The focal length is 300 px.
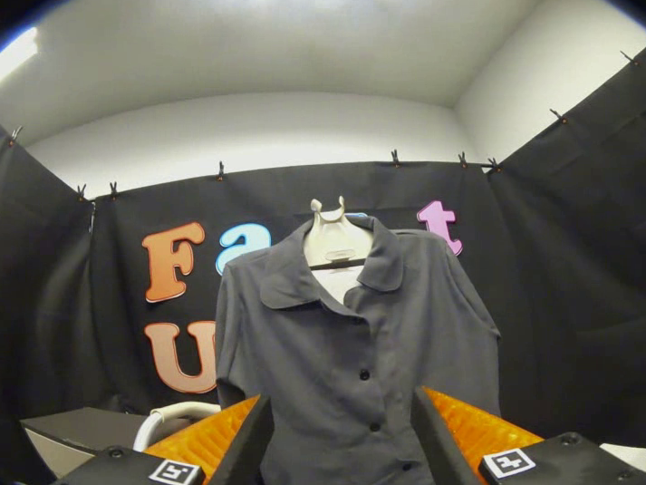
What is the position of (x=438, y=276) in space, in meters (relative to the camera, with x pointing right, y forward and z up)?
(0.197, 0.475, -0.062)

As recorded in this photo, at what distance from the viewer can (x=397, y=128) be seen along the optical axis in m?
1.85

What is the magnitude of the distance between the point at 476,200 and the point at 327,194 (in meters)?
0.73

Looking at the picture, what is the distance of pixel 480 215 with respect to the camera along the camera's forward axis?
128.4cm

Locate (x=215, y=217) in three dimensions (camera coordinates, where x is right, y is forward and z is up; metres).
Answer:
(-0.469, 1.236, 0.135)

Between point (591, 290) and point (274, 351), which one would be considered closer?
point (274, 351)

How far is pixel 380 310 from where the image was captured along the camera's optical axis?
43.6 centimetres

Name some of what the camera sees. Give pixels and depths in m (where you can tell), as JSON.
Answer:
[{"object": "pale mannequin", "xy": [334, 239], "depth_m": 0.520}, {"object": "curved white handle", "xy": [165, 411]}, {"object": "dark table", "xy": [81, 432]}]

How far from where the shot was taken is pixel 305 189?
1315 millimetres

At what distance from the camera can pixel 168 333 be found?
3.266ft

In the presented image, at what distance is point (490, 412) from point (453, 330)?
0.550 ft

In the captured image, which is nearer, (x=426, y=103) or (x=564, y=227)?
(x=564, y=227)

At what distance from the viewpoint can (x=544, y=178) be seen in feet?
3.56

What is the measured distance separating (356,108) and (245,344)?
6.488 ft

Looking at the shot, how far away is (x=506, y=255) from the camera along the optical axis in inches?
47.10

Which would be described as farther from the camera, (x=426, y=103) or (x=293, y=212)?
(x=426, y=103)

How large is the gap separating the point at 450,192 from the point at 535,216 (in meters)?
0.44

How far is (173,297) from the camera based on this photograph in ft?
3.48
